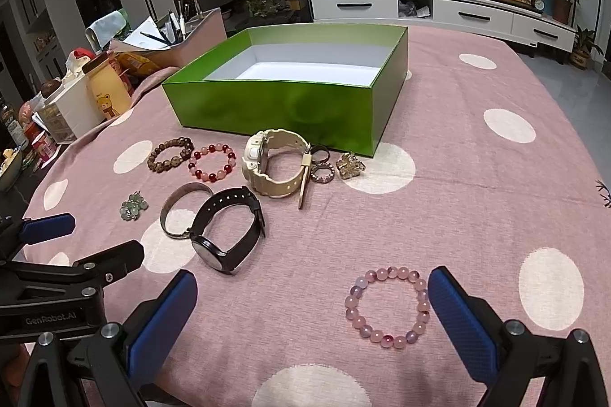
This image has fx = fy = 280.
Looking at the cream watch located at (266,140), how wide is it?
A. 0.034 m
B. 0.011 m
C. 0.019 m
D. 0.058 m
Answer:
D. 0.058 m
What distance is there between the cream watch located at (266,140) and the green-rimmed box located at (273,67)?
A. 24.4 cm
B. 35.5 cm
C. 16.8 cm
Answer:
A. 24.4 cm
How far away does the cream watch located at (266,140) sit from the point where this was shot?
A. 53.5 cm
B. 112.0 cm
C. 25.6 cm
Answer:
C. 25.6 cm
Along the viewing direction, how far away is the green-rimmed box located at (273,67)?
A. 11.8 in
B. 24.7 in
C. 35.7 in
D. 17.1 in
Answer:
D. 17.1 in
